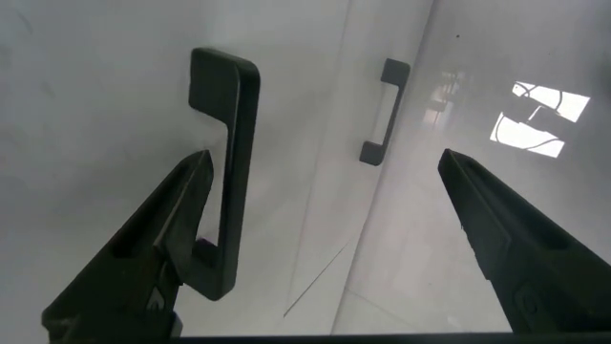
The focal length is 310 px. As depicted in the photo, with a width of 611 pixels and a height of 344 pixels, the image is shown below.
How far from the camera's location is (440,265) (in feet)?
1.778

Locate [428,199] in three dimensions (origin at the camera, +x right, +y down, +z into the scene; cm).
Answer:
(20.5, 3.6, 52.0)

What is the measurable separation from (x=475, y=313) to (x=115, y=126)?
61.9 cm

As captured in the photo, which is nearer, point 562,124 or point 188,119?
point 188,119

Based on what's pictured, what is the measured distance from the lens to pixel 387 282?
1.983 ft

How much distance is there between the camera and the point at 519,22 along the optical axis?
400mm

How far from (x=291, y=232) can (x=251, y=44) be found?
15.3cm

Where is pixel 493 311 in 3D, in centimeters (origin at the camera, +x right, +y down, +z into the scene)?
(31.6, 22.3, 52.2)

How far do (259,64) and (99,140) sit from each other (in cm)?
7.6

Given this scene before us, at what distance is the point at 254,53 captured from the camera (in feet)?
0.455

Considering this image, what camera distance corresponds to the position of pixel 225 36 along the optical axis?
12.1 centimetres

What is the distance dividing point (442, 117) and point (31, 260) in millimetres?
495

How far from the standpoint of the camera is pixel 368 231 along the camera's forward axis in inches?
23.28

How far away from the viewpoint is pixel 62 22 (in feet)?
0.249

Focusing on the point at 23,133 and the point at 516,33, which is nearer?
the point at 23,133

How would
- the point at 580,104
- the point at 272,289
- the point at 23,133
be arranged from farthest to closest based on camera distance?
the point at 580,104 → the point at 272,289 → the point at 23,133

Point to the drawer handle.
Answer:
(239, 172)

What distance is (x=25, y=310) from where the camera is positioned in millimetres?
93
